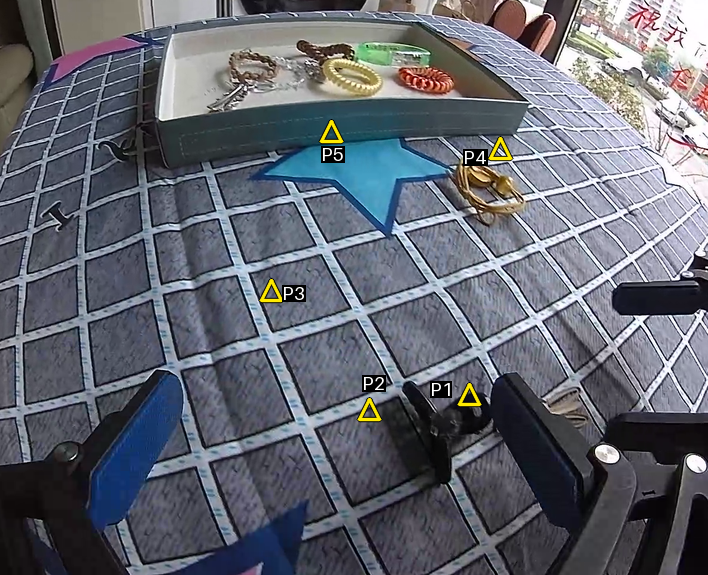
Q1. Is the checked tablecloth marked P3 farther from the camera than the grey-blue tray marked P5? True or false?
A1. false

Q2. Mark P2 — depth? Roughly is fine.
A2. 6 inches.

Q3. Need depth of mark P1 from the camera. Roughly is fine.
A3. It's roughly 6 inches from the lens.

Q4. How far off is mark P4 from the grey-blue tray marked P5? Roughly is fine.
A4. Best guess: 6 inches.

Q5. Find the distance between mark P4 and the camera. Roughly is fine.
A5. 11 inches or so.

